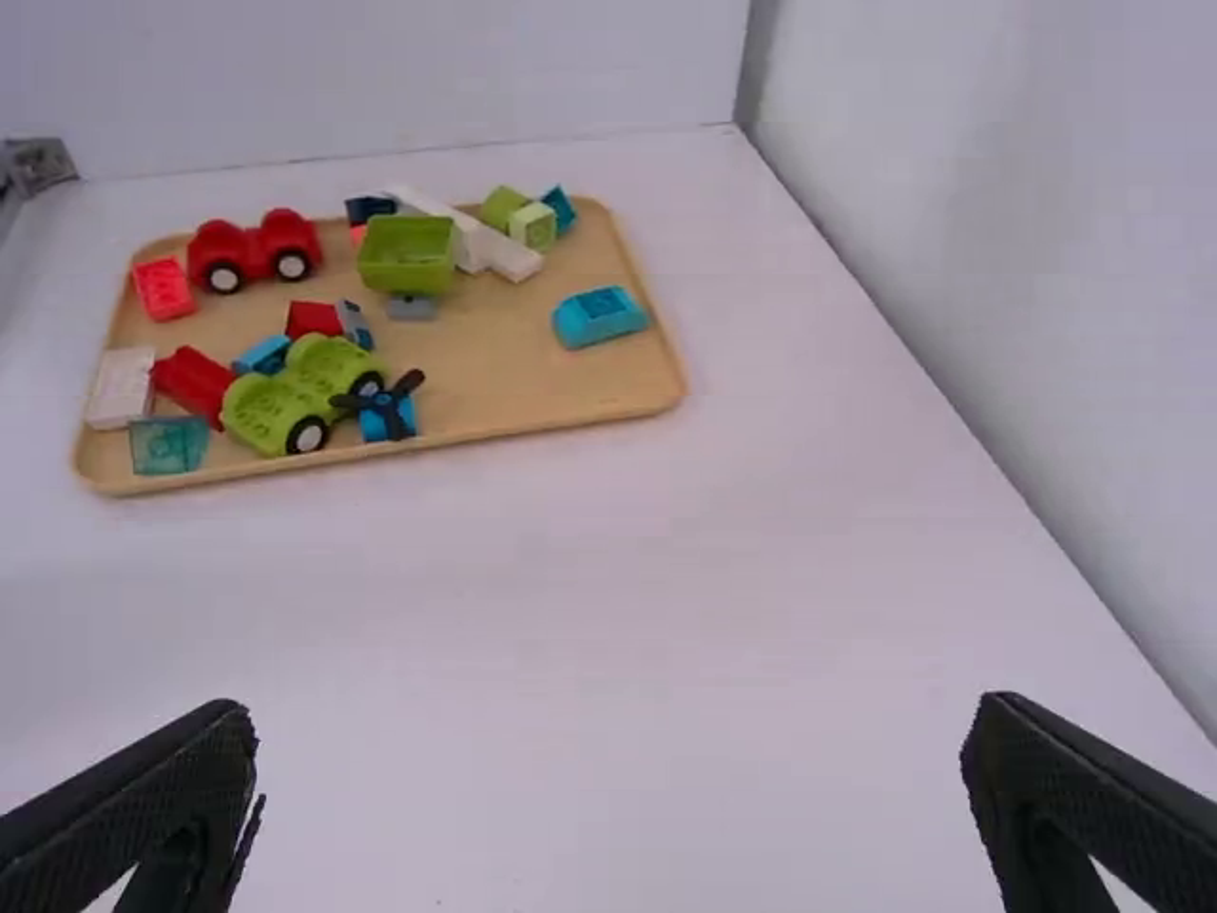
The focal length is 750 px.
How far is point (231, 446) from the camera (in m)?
0.46
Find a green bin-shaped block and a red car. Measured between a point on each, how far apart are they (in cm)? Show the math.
Green bin-shaped block: at (407, 252), depth ≈ 54.9 cm
Red car: at (231, 255), depth ≈ 54.2 cm
Gap in the image plane ≈ 12.8 cm
Depth gap = 54.9 − 54.2 = 0.7 cm
Distance = √(gap in the image plane² + depth gap²) = √(12.8² + 0.7²) = 12.8 cm
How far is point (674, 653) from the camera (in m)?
0.38
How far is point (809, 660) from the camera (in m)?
0.38
